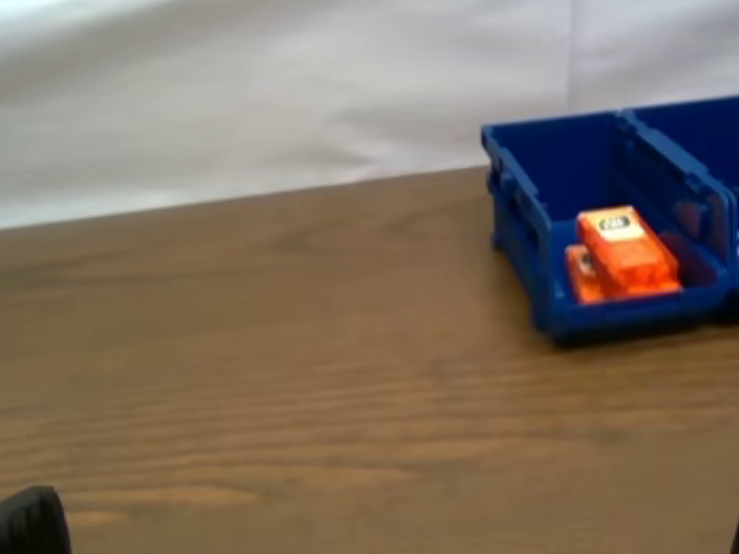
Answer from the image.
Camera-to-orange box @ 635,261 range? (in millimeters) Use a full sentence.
Measured from the camera, the orange box @ 635,261 is 383 mm away.
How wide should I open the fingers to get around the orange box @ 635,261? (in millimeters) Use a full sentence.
The span of the orange box @ 635,261 from edge to edge is 41 mm.
